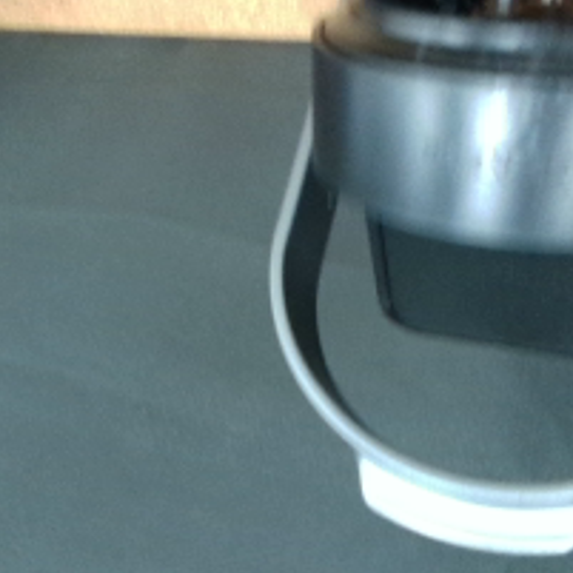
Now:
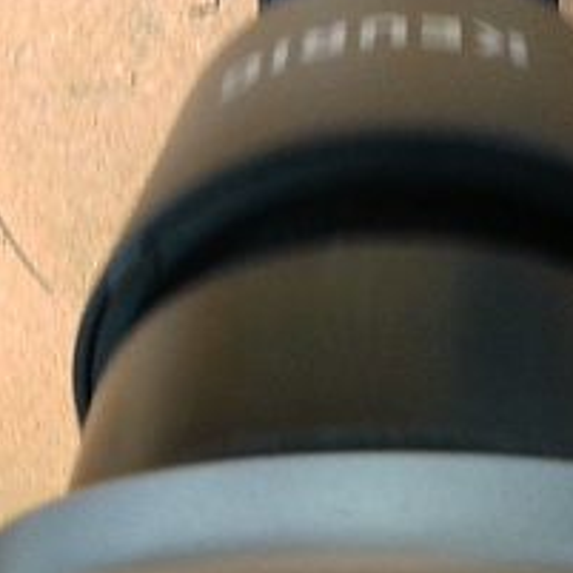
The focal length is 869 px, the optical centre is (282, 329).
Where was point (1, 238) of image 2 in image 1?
out of view
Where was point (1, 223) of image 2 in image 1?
out of view
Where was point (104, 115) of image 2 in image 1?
out of view
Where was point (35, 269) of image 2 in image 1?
out of view
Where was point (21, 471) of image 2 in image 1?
out of view
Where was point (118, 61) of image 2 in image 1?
out of view
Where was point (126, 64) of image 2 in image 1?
out of view
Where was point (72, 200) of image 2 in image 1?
out of view
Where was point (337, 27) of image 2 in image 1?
out of view
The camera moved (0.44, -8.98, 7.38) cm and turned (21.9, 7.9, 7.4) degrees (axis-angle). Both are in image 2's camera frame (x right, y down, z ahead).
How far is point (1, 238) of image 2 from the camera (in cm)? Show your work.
Same point in image 1: out of view, so can't triangulate
Estimated depth: about 47.9 cm
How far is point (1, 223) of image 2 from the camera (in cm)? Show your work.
Same point in image 1: out of view, so can't triangulate
Estimated depth: about 47.4 cm
